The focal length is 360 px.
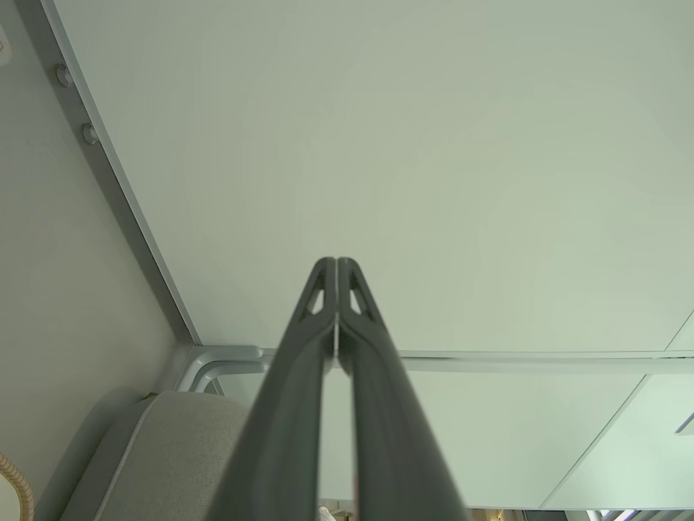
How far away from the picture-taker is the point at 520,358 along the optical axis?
2.832ft

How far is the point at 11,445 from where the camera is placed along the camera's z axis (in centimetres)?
45.5

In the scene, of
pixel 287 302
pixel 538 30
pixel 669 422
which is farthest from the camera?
pixel 669 422

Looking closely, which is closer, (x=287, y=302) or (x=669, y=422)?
(x=287, y=302)

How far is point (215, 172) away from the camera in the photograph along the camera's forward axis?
58.9cm

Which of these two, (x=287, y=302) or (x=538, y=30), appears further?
(x=287, y=302)

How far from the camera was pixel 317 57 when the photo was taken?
0.479 meters

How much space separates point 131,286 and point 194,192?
0.283 metres

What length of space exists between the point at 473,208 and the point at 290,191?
317mm

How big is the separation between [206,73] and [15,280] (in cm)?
41.0

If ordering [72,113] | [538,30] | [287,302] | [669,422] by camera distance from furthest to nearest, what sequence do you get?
[669,422]
[287,302]
[72,113]
[538,30]

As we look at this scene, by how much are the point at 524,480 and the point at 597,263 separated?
921 millimetres

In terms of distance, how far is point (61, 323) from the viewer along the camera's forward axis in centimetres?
54.6

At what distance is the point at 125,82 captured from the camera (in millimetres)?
498

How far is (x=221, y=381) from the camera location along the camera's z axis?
945 millimetres

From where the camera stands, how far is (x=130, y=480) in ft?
1.766

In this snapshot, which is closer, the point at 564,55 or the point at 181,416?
the point at 564,55

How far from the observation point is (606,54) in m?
0.459

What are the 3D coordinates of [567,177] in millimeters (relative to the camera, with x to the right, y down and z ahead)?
(352, -133, 572)

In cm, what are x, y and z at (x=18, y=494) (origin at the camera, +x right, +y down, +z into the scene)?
(-34.5, 24.8, 33.5)

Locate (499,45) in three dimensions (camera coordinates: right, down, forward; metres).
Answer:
(0.202, -0.285, 0.463)

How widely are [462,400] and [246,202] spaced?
2.455ft

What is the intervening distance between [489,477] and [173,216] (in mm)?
1281
